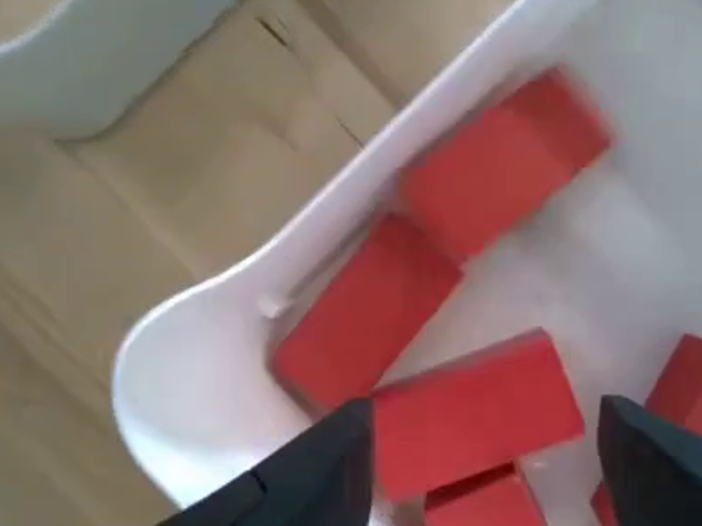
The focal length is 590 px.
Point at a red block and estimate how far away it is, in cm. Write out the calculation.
Pixel: (393, 285)
Edge pixels: (303, 395), (427, 241)
Apparent size = √((427 - 303)² + (395 - 241)²) = 198 px
Actual size ≈ 6.0 cm
Distance from the camera = focal length · actual size / apparent size = 590 · 6.0 / 198 = 17.9 cm
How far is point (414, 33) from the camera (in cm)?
19.1
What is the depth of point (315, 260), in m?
0.18
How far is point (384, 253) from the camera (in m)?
0.18
